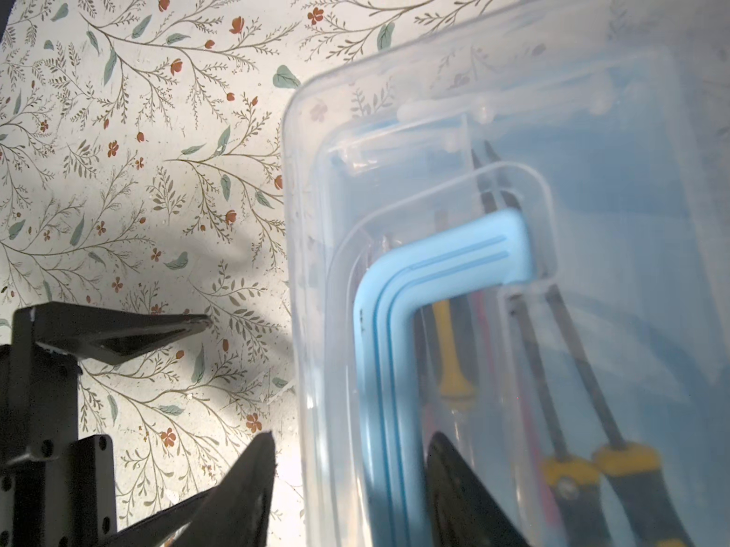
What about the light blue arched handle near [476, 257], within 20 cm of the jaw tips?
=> Yes
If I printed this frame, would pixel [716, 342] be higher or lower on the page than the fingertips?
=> Higher
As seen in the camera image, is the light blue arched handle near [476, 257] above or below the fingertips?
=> Above
